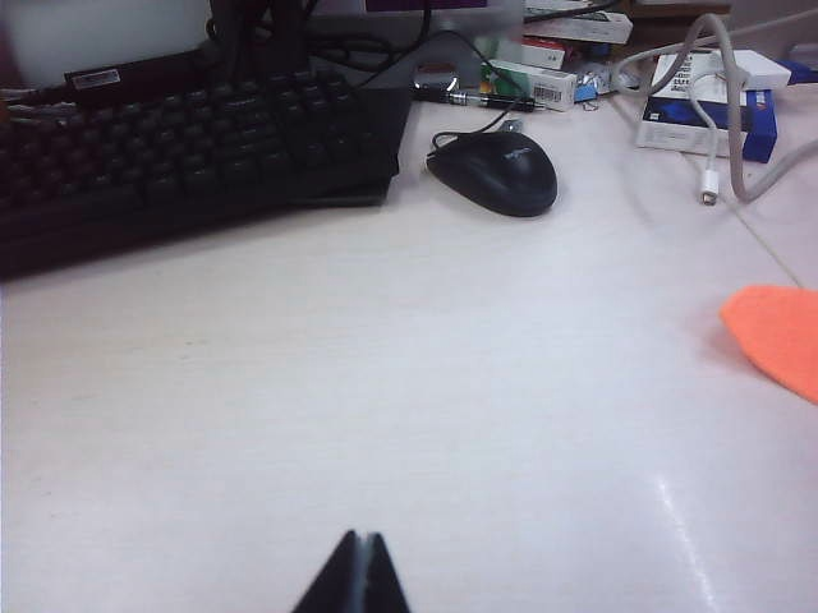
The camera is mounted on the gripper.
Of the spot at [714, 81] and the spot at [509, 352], the spot at [714, 81] is higher.
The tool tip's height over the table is 4.6 inches.
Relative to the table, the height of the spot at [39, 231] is 1.2 inches.
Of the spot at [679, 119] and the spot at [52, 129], the spot at [679, 119] is lower.
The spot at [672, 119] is 0.9 inches above the table.
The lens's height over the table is 8.1 inches.
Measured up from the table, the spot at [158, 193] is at 1.5 inches.
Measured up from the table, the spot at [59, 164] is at 1.9 inches.
